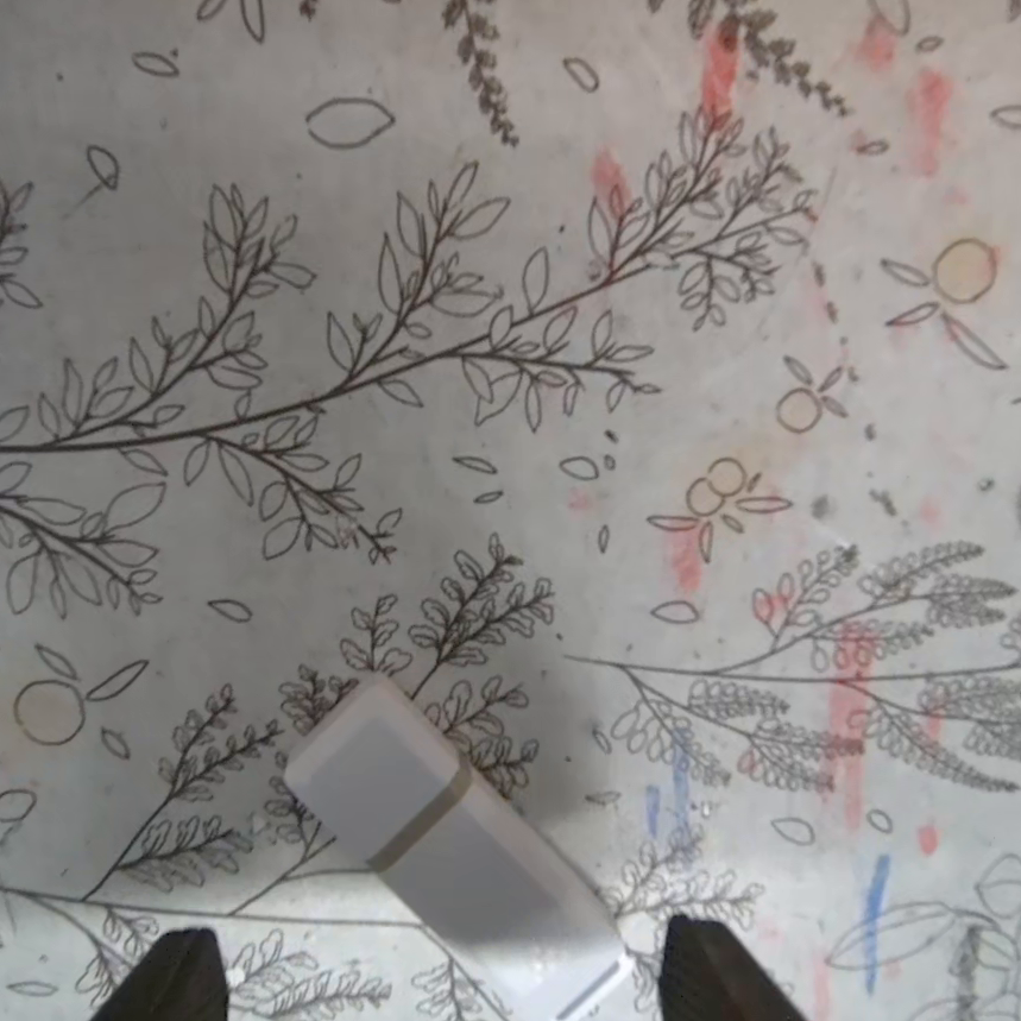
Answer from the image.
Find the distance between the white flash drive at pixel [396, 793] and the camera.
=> 0.104 m
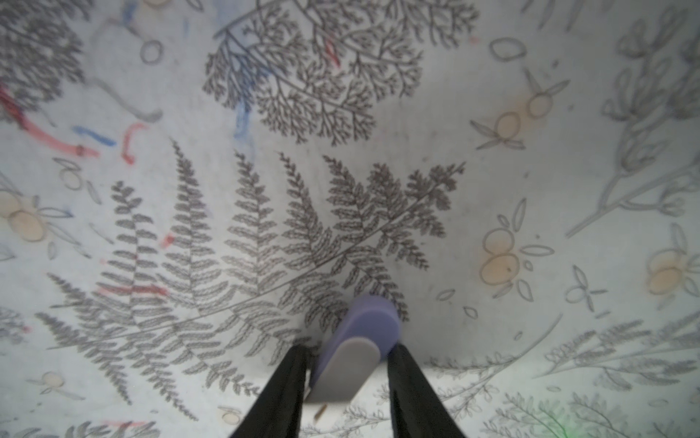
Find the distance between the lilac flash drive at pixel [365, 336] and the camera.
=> 0.086 m
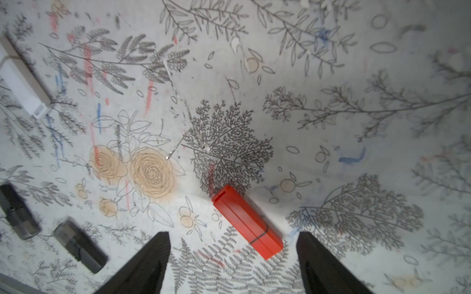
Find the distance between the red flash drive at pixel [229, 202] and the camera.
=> 0.110 m
